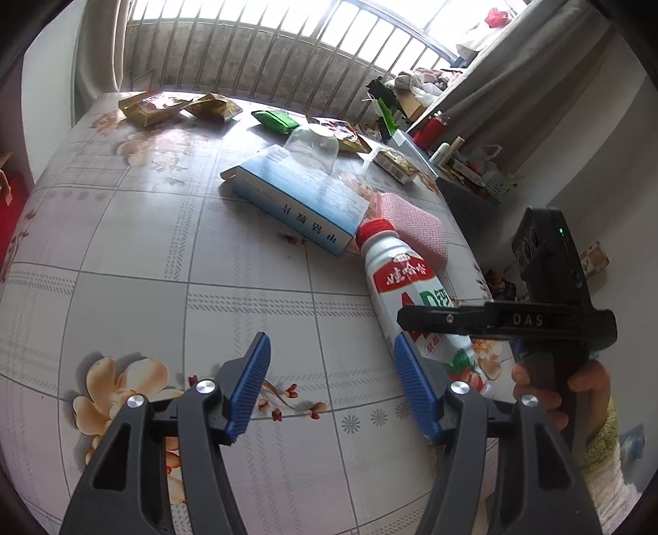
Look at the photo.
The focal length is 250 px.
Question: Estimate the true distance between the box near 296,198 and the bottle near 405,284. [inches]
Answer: 4.8

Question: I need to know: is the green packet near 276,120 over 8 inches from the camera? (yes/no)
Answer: Yes.

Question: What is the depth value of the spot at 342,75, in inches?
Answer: 57.3

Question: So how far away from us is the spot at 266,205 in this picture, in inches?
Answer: 9.1

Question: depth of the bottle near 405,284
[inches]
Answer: 7.3

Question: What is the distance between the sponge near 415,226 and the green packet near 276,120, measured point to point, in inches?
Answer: 10.1

